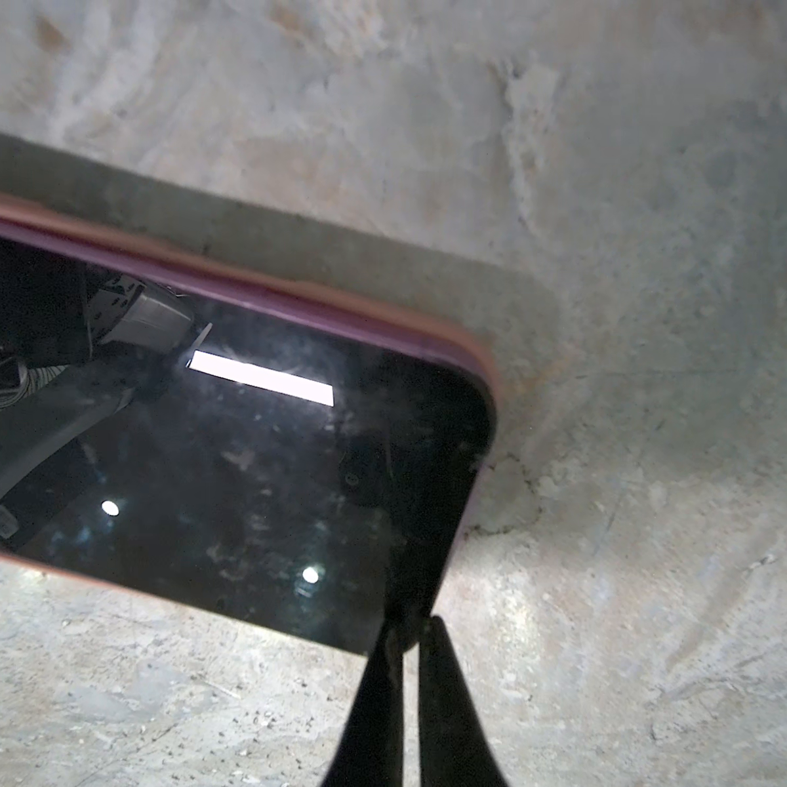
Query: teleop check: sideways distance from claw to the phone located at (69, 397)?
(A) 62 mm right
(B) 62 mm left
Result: B
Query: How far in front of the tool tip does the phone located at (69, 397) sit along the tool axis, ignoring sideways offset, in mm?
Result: 12 mm
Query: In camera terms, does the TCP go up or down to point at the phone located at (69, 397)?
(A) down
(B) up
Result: B
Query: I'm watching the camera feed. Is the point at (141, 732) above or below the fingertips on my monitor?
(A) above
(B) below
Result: B
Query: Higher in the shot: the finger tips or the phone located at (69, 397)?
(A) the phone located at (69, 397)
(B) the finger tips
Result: A
